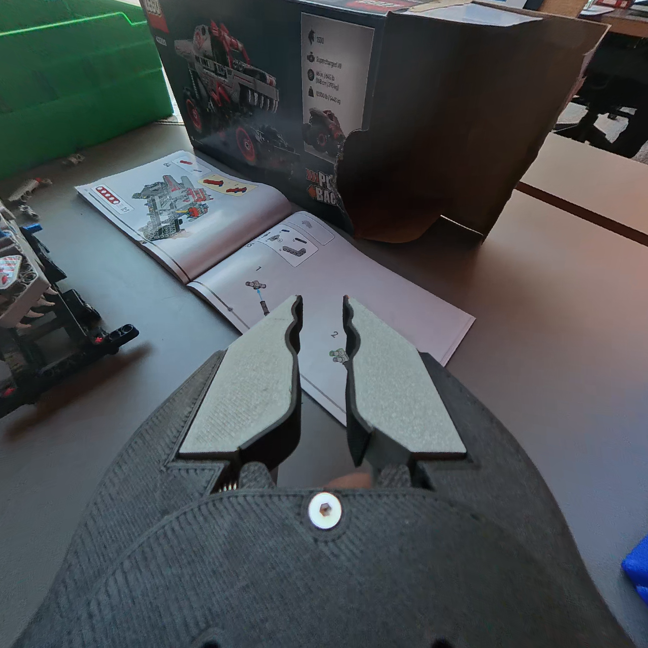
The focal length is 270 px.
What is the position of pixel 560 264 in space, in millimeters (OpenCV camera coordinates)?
(211, -53, 243)

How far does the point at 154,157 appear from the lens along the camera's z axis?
1.090 feet

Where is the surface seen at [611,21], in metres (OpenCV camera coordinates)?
(0.941, -0.992, 0.891)

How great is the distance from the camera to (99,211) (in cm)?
27.2

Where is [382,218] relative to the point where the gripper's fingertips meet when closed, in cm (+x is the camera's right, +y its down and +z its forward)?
(5.8, -9.0, 11.6)

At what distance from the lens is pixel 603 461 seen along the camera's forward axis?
0.512 feet

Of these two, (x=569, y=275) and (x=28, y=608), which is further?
(x=569, y=275)

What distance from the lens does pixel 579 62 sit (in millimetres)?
156

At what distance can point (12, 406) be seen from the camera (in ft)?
0.510

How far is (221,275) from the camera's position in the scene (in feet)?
0.699

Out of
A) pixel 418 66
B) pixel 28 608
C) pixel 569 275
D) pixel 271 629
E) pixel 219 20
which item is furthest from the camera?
pixel 569 275

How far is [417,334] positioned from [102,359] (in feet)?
0.725

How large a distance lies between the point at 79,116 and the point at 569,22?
45.9cm

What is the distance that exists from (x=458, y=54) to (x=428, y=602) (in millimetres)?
271

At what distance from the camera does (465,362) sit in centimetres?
18.9

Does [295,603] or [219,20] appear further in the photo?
[219,20]

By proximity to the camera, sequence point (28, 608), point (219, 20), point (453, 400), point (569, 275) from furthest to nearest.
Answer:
1. point (569, 275)
2. point (219, 20)
3. point (28, 608)
4. point (453, 400)

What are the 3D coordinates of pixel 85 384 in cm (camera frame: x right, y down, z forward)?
(-15.4, 3.9, 17.6)

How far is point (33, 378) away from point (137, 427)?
0.067m

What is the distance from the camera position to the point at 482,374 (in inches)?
7.26

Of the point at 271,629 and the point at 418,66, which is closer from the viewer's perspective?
the point at 271,629

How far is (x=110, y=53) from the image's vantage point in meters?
0.307

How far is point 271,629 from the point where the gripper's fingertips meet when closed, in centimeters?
12.8

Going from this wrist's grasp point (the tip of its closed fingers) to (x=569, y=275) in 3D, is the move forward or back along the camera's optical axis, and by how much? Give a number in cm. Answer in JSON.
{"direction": "forward", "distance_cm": 8.3}

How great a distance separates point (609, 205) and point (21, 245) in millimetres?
508

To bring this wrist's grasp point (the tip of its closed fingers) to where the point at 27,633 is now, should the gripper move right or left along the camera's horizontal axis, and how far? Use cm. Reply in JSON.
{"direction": "left", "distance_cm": 4.4}

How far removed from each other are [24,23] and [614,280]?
767 millimetres
